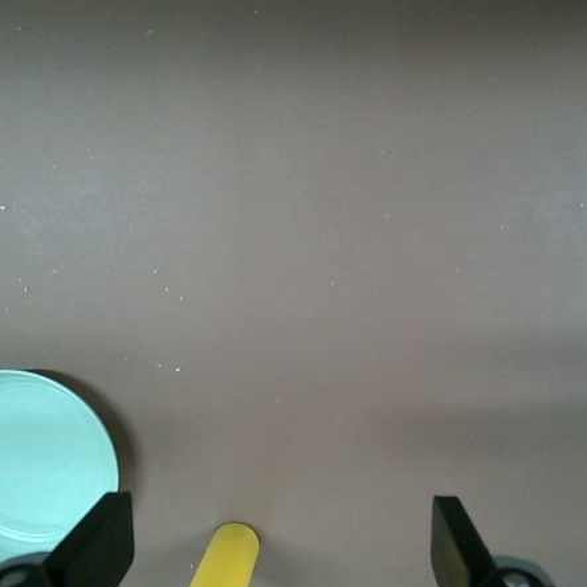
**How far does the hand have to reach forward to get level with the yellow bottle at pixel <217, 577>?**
~239 mm

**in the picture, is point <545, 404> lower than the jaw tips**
no

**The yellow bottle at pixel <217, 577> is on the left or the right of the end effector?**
left

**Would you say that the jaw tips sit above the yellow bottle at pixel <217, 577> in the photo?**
yes

